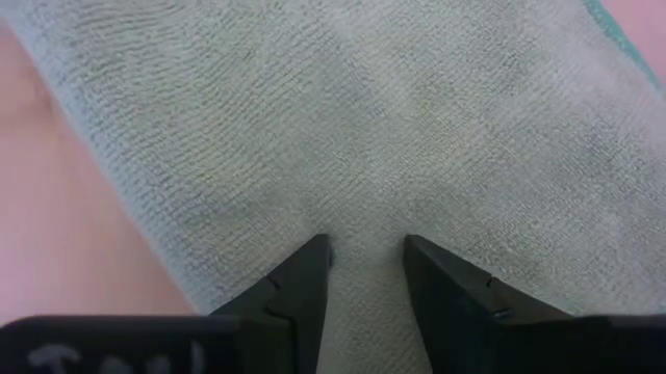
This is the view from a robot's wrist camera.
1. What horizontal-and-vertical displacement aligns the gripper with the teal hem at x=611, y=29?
4 inches to the right / 3 inches up.
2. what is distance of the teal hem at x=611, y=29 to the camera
5 inches.
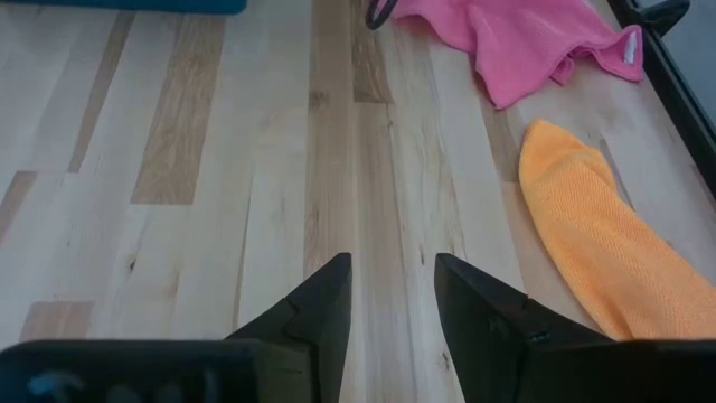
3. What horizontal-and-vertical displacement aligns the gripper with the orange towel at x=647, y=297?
8 inches to the right / 4 inches down.
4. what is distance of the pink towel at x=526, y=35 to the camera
16 inches.
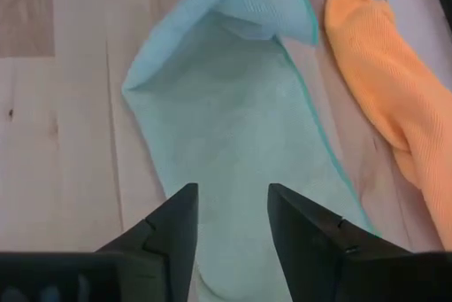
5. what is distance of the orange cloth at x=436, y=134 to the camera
11 inches.
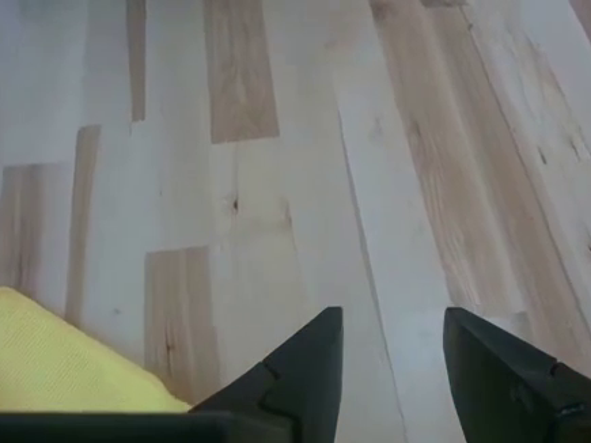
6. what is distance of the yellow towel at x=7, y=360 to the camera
9 inches.
